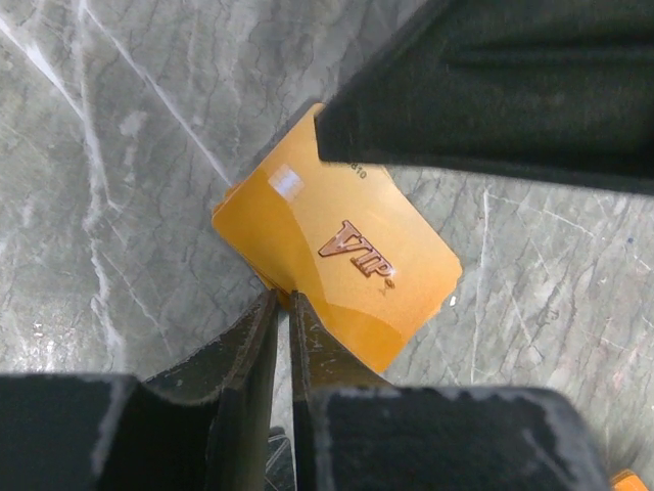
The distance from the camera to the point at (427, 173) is 17.0 cm.
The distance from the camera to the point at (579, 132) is 9.0 cm.
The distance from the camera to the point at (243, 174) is 14.2 cm.
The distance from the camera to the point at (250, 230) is 14.3 cm.
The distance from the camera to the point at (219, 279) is 14.4 cm.
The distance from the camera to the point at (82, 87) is 11.9 cm.
